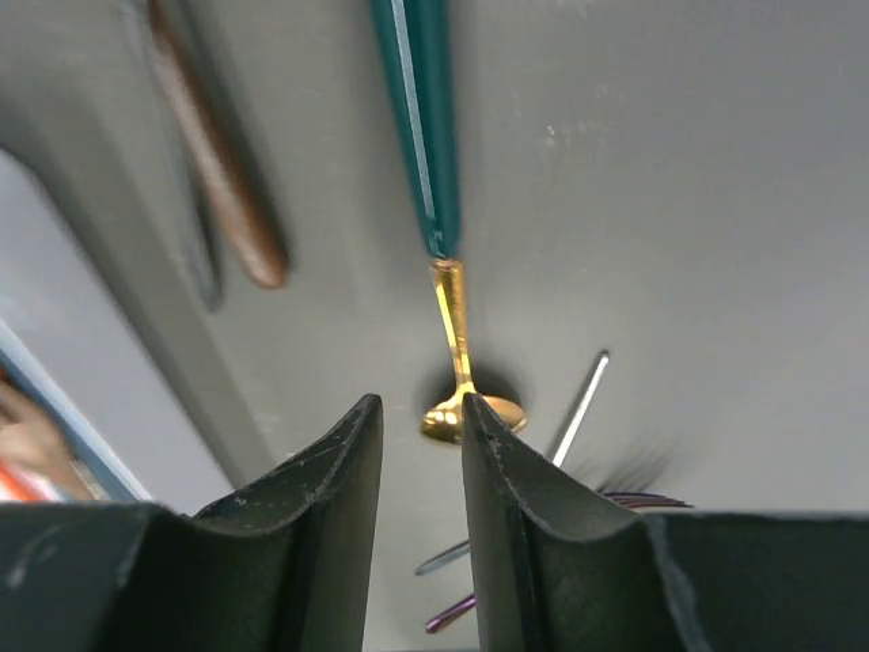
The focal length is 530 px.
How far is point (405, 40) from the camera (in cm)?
10.9
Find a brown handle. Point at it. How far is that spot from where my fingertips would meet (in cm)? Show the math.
Where the fingertips would meet: pixel (421, 403), depth ~ 14.9 cm
Brown handle: pixel (227, 190), depth ~ 13.4 cm
Ahead = object depth - fingertip depth = 13.4 - 14.9 = -1.5 cm
Right of the fingertips ~ -4.9 cm
Down from the fingertips ~ -5.6 cm
Total distance = sqrt(ahead**2 + right**2 + down**2) = sqrt((-1.5)**2 + (-4.9)**2 + (-5.6)**2) = 7.6 cm
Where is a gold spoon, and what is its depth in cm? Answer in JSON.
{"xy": [441, 421], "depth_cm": 20.1}
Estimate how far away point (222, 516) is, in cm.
6.7
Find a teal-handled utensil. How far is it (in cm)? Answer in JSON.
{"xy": [412, 26], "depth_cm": 10.8}
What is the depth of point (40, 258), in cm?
15.1
